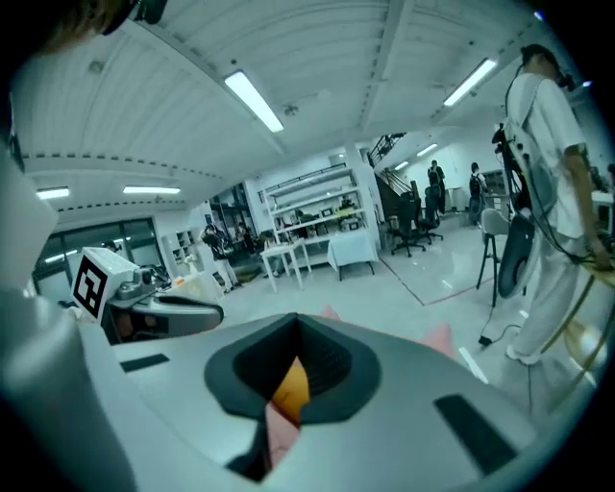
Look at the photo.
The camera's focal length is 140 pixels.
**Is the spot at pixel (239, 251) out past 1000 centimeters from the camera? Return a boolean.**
False

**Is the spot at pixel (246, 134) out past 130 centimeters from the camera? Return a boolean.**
True

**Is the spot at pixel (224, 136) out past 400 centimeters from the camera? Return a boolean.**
False

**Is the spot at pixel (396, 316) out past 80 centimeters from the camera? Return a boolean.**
True

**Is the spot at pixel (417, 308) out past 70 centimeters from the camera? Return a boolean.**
True

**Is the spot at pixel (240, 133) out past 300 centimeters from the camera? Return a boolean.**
False

